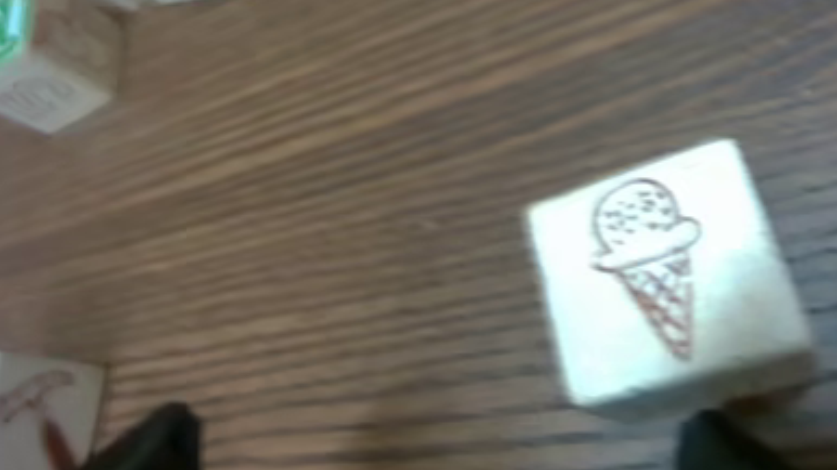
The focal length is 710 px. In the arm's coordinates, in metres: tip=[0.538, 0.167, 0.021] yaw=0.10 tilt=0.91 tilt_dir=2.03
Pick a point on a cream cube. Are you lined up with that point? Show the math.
Cream cube: pixel (677, 319)
Going straight down, the gripper lands at: (528, 450)
Error right in the image ~ 0.032 m
Error up in the image ~ 0.014 m
Image right, in the arm's axes = (cos(yaw), sin(yaw)) = (cos(0.10), sin(0.10)) = (0.995, 0.100)
Image up, in the arm's axes = (-sin(yaw), cos(yaw)) = (-0.100, 0.995)
Move = error right * image right + error up * image up = 0.032 * (0.995, 0.100) + 0.014 * (-0.100, 0.995) = (0.030, 0.017) m
New position = tip + move = (0.538, 0.167) + (0.030, 0.017) = (0.568, 0.184) m
Distance to move = sqrt(0.030**2 + 0.017**2) = 0.034 m
Lined up (within 0.02 m)? 0.034 >= 0.02, so no
